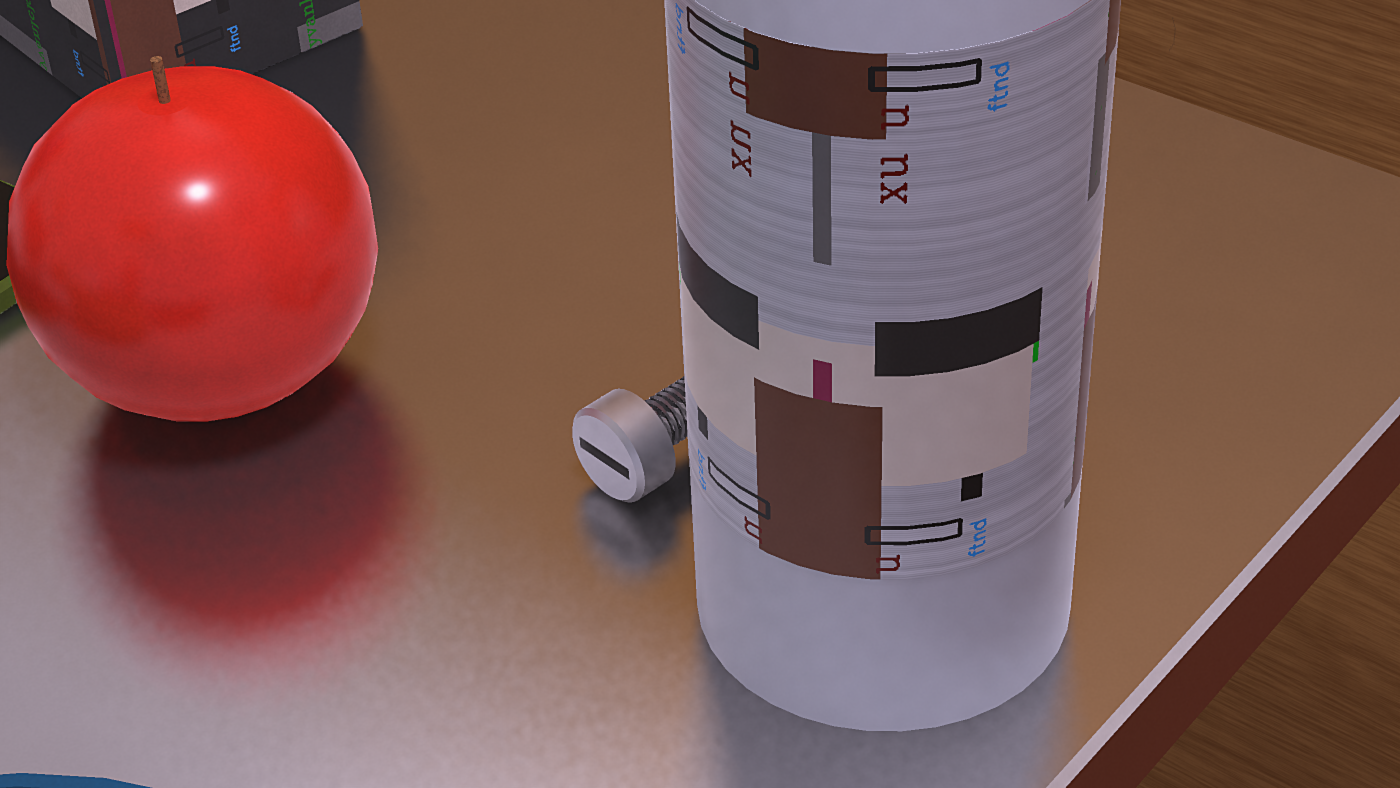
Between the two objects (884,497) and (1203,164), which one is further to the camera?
(1203,164)

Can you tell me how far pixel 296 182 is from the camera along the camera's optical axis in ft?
1.656

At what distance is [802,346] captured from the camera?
40.6 cm

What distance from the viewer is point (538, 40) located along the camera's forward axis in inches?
26.28

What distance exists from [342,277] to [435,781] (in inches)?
4.67

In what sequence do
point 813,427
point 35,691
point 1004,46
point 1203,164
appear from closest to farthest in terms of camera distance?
point 1004,46 → point 813,427 → point 35,691 → point 1203,164

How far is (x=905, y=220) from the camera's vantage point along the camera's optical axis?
1.263ft

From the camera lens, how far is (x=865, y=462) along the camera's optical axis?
0.418 m

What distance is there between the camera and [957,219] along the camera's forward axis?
386 mm

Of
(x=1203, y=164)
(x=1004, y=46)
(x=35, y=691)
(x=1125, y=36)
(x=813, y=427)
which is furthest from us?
(x=1125, y=36)

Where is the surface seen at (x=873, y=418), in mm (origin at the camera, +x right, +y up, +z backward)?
(30, -4, -411)

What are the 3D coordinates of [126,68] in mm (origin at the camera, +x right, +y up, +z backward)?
(-151, 86, -630)

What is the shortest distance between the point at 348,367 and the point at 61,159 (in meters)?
0.085

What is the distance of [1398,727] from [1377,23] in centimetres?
26.2

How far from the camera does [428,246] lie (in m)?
0.592

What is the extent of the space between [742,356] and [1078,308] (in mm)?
59

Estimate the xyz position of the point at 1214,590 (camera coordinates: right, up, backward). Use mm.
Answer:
(105, -40, -487)

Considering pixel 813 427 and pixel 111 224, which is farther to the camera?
pixel 111 224

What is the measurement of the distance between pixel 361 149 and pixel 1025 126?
0.285m

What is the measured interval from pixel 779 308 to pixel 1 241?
0.854ft

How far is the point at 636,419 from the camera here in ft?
1.647

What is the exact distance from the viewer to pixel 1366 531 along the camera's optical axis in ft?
2.556

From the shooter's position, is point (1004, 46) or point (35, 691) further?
point (35, 691)
